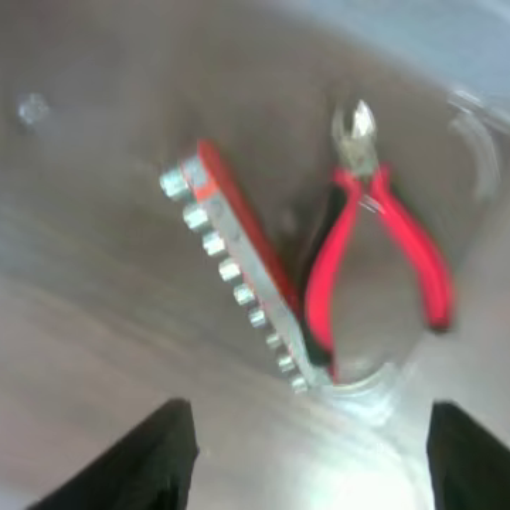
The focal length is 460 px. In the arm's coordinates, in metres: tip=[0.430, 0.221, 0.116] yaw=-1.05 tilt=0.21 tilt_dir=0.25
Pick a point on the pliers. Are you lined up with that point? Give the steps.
Pliers: at (361, 176)
Going straight down, the gripper lands at: (292, 269)
Error right in the image ≈ 0.031 m
Error up in the image ≈ 0.042 m
Image right, in the arm's axes = (cos(yaw), sin(yaw)) = (cos(-1.05), sin(-1.05)) = (0.498, -0.867)
Image up, in the arm's axes = (-sin(yaw), cos(yaw)) = (0.867, 0.498)
Move = error right × image right + error up × image up = 0.031 × (0.498, -0.867) + 0.042 × (0.867, 0.498) = (0.052, -0.006) m
New position = tip + move = (0.430, 0.221) + (0.052, -0.006) = (0.482, 0.215) m
Distance to move = √(0.052² + (-0.006)²) = 0.052 m
Lined up (within 0.02 m)? 0.052 ≥ 0.02, so no
